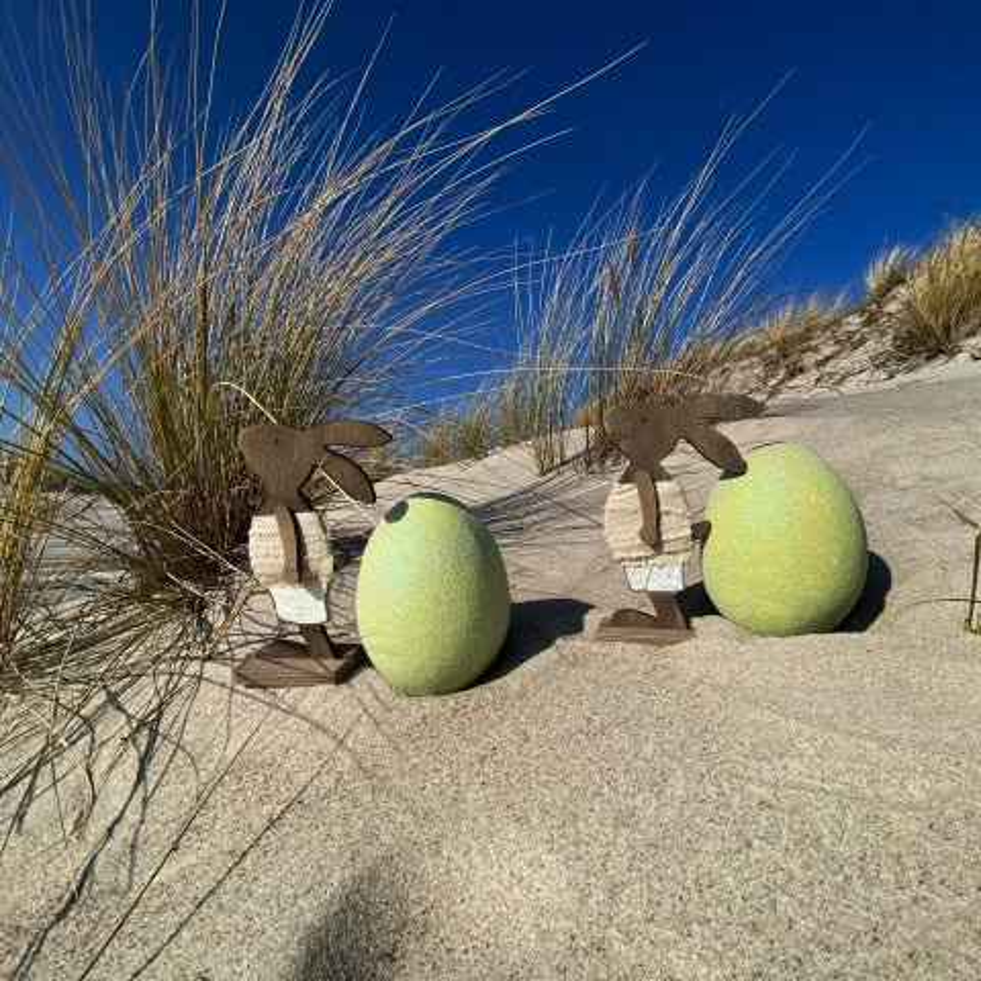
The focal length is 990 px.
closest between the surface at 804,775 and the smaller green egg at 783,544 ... the surface at 804,775
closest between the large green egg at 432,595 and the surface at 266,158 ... the large green egg at 432,595
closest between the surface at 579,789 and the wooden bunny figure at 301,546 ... the surface at 579,789
